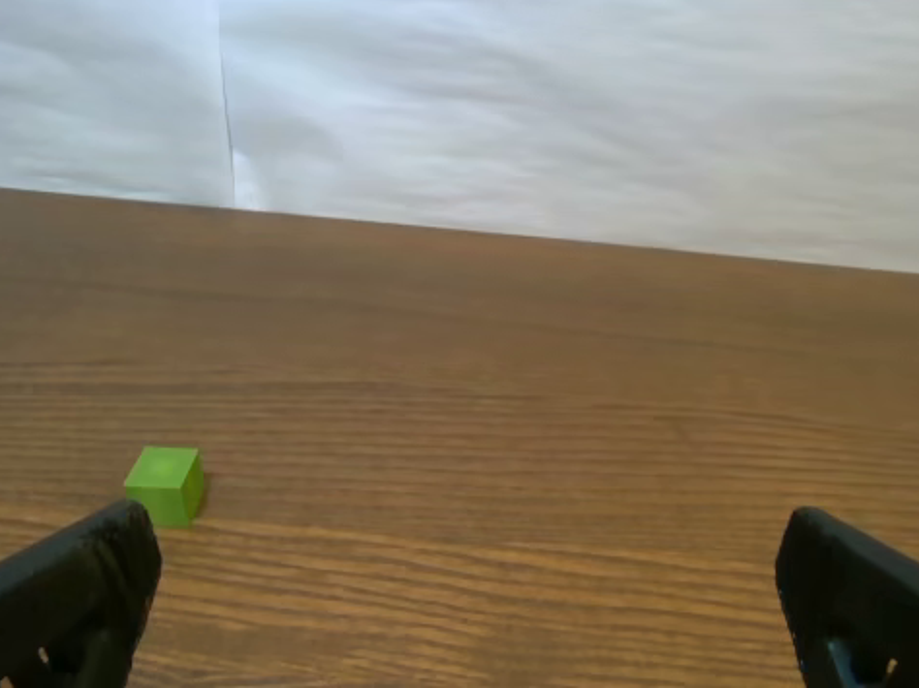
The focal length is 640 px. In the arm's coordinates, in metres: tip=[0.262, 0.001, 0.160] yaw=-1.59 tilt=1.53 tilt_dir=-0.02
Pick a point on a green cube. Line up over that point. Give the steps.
Green cube: at (163, 485)
Spot straight below the gripper: below the image
Gap right in the image ≈ -0.133 m
Gap up in the image ≈ 0.149 m
Image right, in the arm's axes = (cos(yaw), sin(yaw)) = (cos(-1.59), sin(-1.59)) = (-0.019, -1.000)
Image up, in the arm's axes = (-sin(yaw), cos(yaw)) = (1.000, -0.019)
Move = gap right * image right + gap up * image up = -0.133 * (-0.019, -1.000) + 0.149 * (1.000, -0.019) = (0.152, 0.130) m
New position = tip + move = (0.262, 0.001) + (0.152, 0.130) = (0.414, 0.131) m
Length of the move = sqrt(0.152^2 + 0.130^2) = 0.200 m
Lined up before moving (within 0.02 m)? 0.200 >= 0.02, so no
